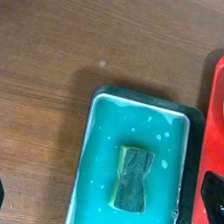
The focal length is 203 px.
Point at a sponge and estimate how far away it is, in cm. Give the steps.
Location: (133, 178)
Edges: (126, 210), (138, 148)
Size in the image = √((138 − 126)² + (210 − 148)²) = 63 px
Actual size ≈ 9.5 cm
Depth = focal length × actual size / size in the image = 203 × 9.5 / 63 = 30.6 cm
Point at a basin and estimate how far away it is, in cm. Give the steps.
Location: (97, 161)
Edges: (81, 153), (196, 178)
Size in the image = √((196 − 81)² + (178 − 153)²) = 118 px
Actual size ≈ 19.2 cm
Depth = focal length × actual size / size in the image = 203 × 19.2 / 118 = 33.0 cm
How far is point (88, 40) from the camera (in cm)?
34.9
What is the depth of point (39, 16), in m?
0.34
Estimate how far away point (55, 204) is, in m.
0.30
